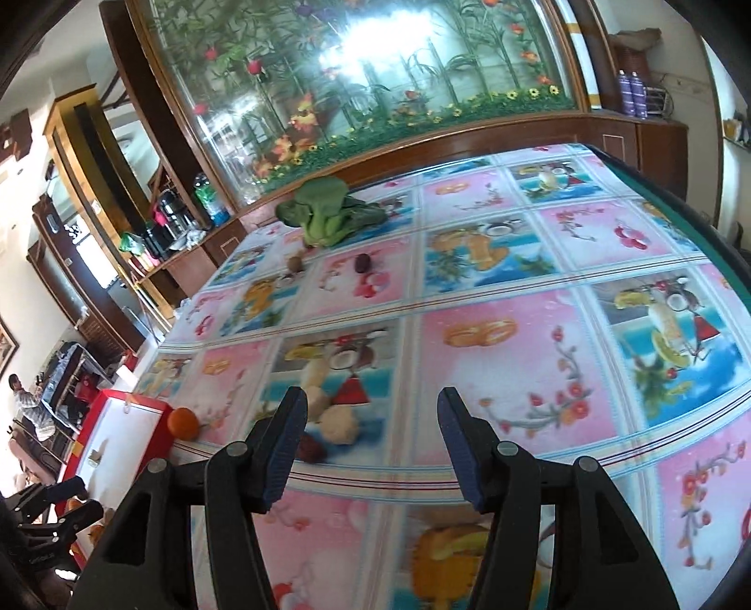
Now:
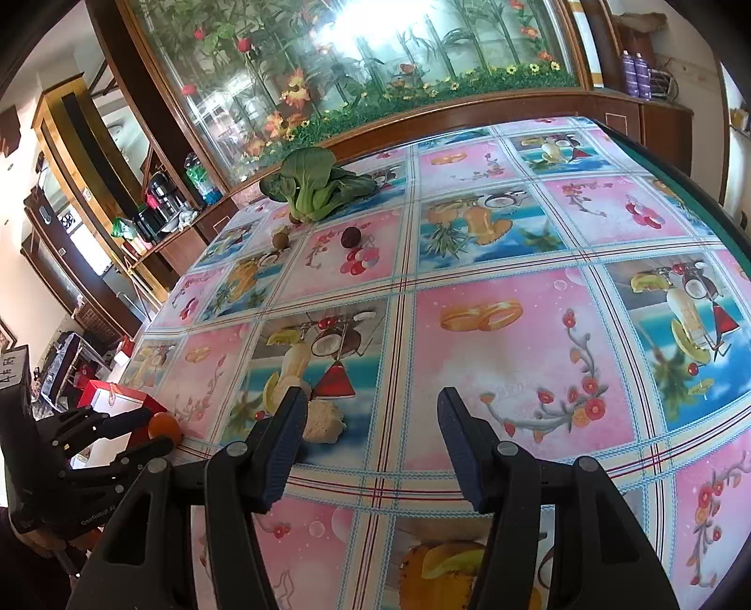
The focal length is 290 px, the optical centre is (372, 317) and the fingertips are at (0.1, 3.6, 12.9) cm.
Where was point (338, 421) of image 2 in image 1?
[355, 425]
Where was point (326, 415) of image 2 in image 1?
[345, 420]
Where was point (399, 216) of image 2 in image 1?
[407, 243]
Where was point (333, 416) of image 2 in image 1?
[351, 421]
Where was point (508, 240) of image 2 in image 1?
[505, 265]
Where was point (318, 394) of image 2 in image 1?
[337, 402]
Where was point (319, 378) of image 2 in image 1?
[337, 388]
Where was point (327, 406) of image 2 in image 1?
[346, 412]
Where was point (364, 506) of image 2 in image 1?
[379, 497]
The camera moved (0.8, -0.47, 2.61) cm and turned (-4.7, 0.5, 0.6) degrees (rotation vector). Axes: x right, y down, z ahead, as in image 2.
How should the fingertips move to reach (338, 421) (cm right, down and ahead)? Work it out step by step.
In image 1: (355, 425)
Lens distortion: small
Without the rotation = (355, 425) rotated by (4.7, -0.5, -0.6) degrees = (354, 399)
Shift in y = 399 − 421 = -22 px
Pixels from centre = 399 − 317 = 82 px
Depth = (focal length × move down − pixels from centre × move ahead) / shift = (290 × (-0.47) − 82 × 2.61) / (-22) = (-136.3 − 214.02) / (-22) = -350.32 / (-22) = 15.9 cm
Right of the camera ≈ -2.0 cm
Down from the camera ≈ 6.0 cm
Offset = (right, down, depth) − fingertips = (-2.0, 6.0, 15.9) − (0.1, 3.6, 12.9) = (-2.1, 2.4, 3.0) cm
Between the fingers? no
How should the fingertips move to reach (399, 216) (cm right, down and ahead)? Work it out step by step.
In image 1: (407, 243)
Lens distortion: small
Without the rotation = (407, 243) rotated by (4.7, -0.5, -0.6) degrees = (404, 217)
Shift in x = 404 − 399 = 5 px, too small to triangulate
Depth ≈ 30.3 cm
Right of the camera ≈ 3.0 cm
Down from the camera ≈ -11.1 cm
Offset = (right, down, depth) − fingertips = (3.0, -11.1, 30.3) − (0.1, 3.6, 12.9) = (2.9, -14.7, 17.4) cm
Between the fingers? no
